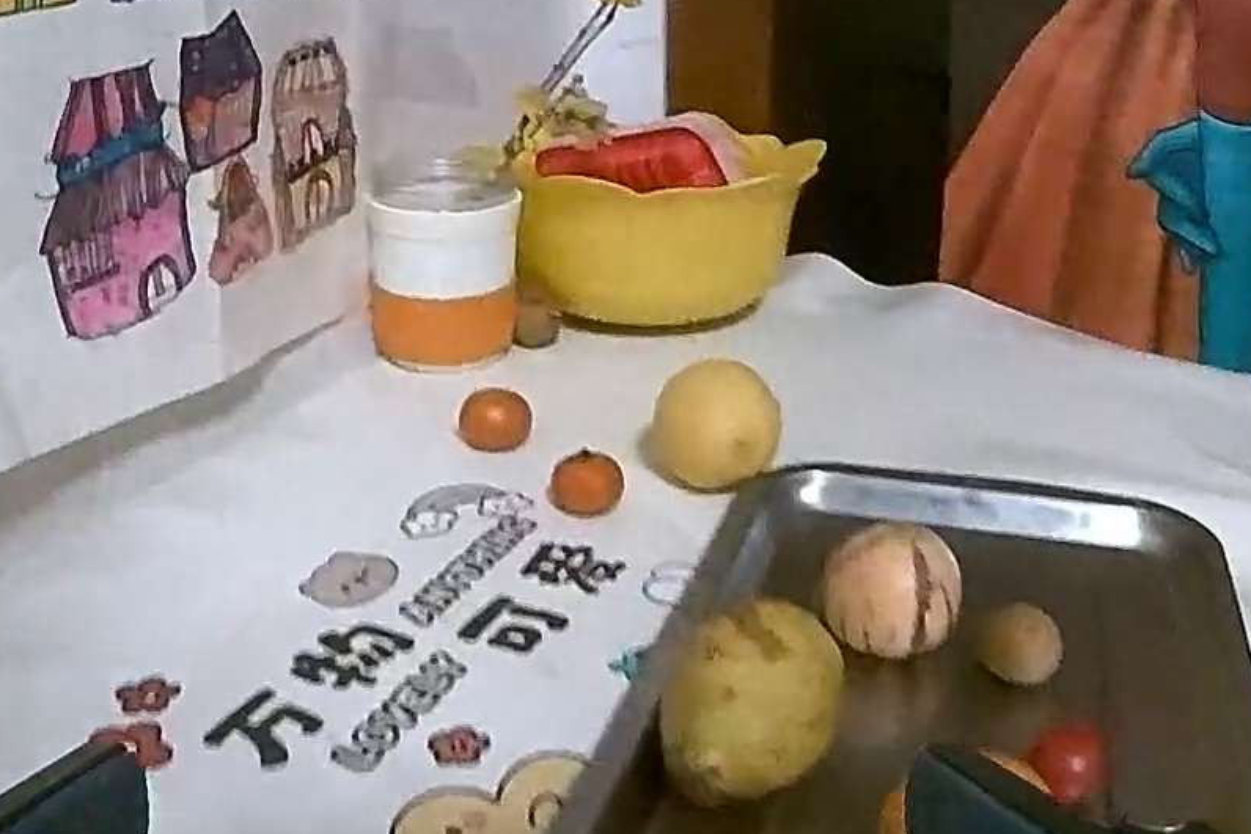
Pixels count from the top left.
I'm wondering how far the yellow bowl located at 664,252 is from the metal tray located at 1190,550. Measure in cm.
32.7 centimetres
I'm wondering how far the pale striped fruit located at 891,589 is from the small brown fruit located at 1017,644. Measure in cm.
4.7 centimetres
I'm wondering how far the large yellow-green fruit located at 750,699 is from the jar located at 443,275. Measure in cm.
36.0 centimetres
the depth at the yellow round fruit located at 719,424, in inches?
19.0 inches
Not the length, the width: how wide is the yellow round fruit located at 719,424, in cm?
5.6 centimetres
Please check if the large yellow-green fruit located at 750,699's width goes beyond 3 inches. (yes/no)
No
